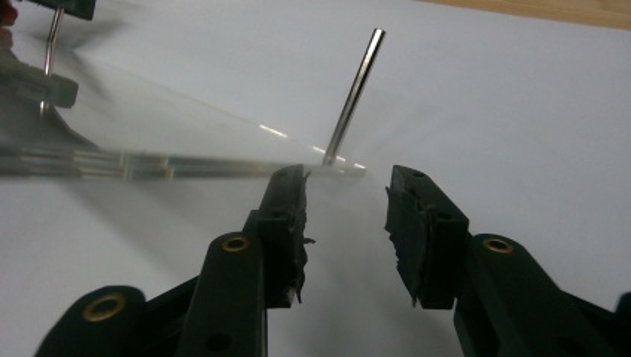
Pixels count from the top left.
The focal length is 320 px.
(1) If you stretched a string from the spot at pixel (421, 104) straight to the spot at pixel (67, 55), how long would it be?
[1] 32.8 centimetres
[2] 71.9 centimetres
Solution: [1]
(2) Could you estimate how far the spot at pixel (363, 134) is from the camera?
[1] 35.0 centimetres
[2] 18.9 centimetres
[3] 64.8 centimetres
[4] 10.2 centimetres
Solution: [2]
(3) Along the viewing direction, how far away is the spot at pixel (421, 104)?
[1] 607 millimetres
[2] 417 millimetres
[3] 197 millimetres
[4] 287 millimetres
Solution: [3]
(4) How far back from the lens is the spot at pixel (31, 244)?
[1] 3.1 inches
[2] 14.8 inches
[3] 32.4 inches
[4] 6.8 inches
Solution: [4]
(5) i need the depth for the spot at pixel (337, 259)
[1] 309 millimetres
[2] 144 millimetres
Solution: [2]
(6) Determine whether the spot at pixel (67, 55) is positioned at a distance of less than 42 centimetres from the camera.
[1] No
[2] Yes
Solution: [2]
